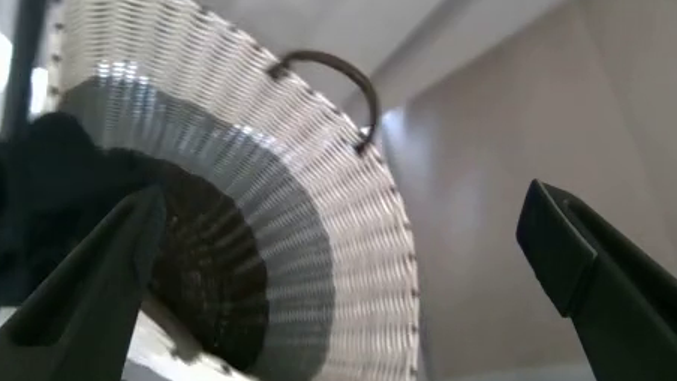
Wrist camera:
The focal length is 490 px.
| depth of pixel 86,225 | 32.6 centimetres. |
| depth of pixel 289,225 | 71.4 centimetres. |
| depth of pixel 165,99 | 61.7 centimetres. |
| depth of pixel 460,174 | 119.0 centimetres. |
| depth of pixel 205,188 | 75.6 centimetres. |
